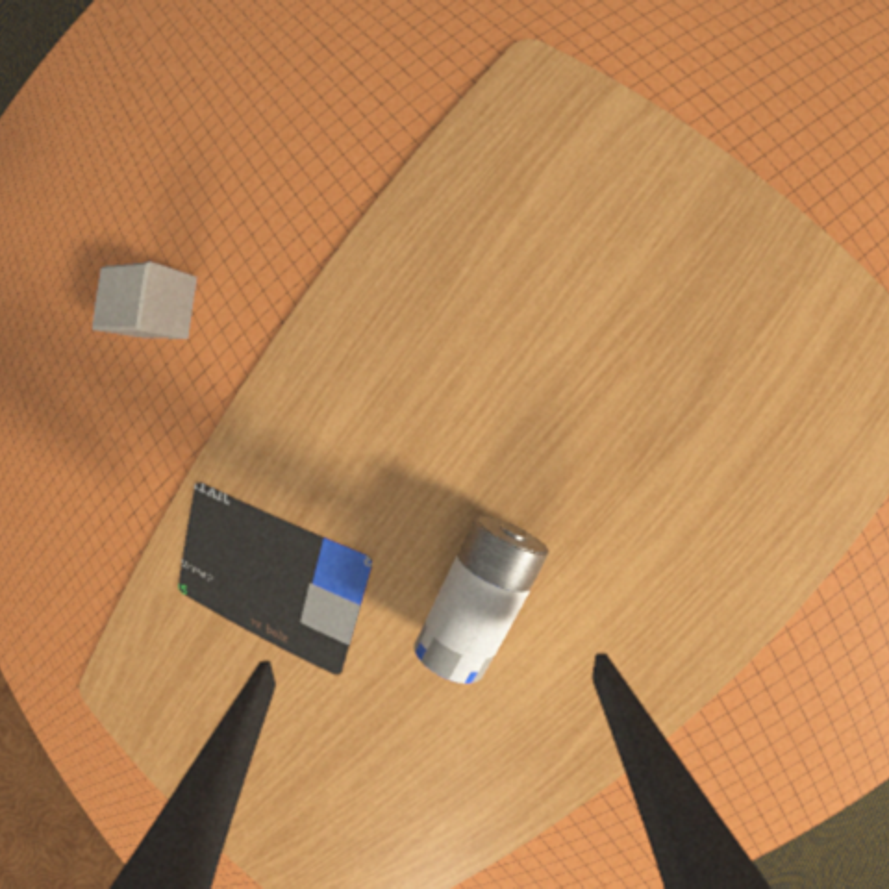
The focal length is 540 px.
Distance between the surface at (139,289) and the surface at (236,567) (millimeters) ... 119
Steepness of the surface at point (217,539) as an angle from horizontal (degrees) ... 0
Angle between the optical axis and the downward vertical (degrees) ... 15
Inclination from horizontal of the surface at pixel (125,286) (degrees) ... 0
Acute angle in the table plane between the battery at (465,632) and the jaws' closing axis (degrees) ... 64
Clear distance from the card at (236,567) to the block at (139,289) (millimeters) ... 62
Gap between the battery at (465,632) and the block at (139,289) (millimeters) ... 144
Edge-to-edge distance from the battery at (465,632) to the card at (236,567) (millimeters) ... 28
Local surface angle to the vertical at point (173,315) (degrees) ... 0
